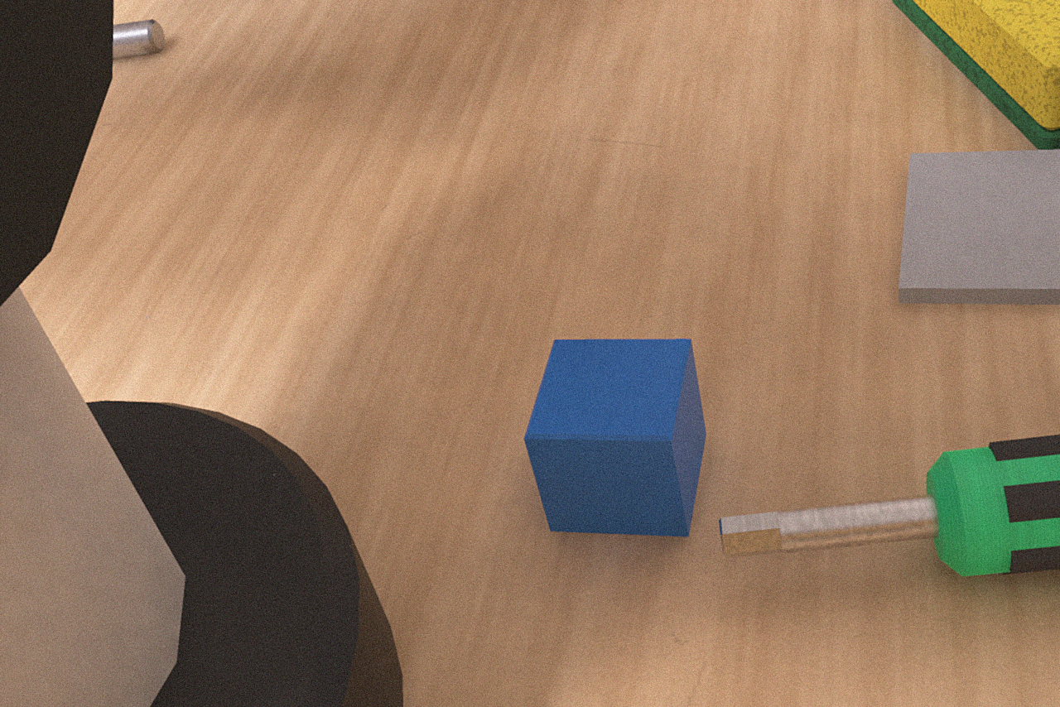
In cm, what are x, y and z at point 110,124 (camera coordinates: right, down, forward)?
(-13.1, -7.2, 41.7)

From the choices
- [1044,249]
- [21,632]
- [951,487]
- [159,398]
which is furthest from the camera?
[159,398]

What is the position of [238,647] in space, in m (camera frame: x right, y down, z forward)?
(-0.044, 0.044, 0.201)

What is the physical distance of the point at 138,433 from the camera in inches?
9.62

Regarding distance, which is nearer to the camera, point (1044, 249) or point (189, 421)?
point (189, 421)

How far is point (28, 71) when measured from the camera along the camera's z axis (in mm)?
142

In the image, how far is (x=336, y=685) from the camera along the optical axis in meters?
0.196

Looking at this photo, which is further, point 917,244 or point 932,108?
point 932,108

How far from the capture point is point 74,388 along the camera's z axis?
0.187 meters

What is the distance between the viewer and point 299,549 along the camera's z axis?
214mm

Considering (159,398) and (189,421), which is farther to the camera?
(159,398)

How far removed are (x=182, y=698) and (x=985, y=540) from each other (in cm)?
12.7

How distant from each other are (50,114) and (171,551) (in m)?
0.087

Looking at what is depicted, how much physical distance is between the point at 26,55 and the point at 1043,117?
237mm

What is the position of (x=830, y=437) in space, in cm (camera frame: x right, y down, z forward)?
(5.8, 1.6, 25.7)

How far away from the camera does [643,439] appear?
0.230m

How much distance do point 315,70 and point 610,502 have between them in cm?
22.4

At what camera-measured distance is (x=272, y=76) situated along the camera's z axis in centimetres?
41.9

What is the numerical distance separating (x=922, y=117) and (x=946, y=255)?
6.2 centimetres

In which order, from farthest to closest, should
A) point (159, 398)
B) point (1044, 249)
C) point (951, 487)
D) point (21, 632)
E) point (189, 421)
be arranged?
point (159, 398) → point (1044, 249) → point (189, 421) → point (951, 487) → point (21, 632)

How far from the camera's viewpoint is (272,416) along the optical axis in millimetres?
295

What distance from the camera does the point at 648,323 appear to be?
0.963 ft

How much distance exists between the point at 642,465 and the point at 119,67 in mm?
289
